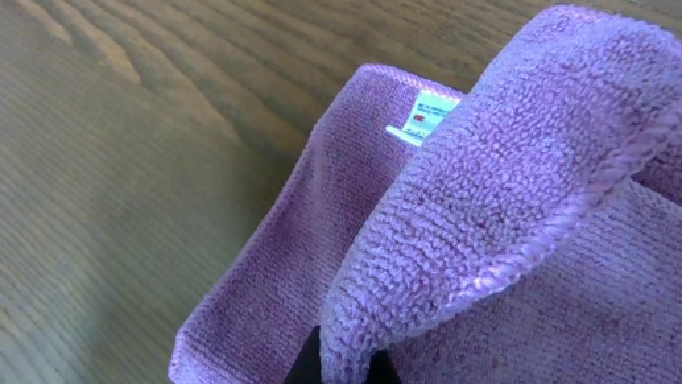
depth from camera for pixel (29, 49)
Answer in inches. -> It's 9.8 in away.
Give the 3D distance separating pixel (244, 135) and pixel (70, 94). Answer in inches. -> About 4.3 in.
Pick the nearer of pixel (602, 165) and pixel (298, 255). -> Pixel (602, 165).
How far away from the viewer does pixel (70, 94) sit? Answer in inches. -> Somewhere near 9.1 in.
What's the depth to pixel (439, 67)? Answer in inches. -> Roughly 7.4 in.
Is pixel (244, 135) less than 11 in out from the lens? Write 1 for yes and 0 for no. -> 1
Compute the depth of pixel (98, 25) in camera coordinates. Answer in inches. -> Close to 9.5 in.
